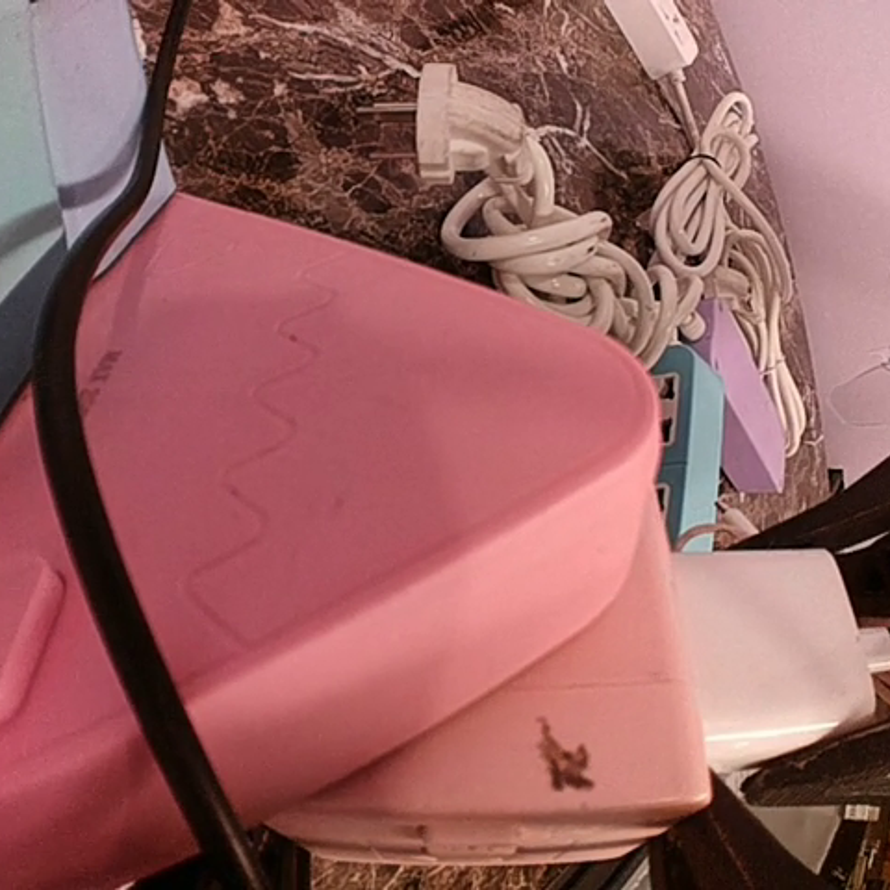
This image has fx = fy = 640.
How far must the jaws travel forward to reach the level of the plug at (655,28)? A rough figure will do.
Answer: Around 14 inches forward.
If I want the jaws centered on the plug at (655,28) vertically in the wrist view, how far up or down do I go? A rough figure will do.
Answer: About 8 inches up.
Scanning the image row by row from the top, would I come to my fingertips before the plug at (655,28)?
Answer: No.
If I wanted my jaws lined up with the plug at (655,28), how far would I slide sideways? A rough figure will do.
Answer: Estimate: 5 inches right.
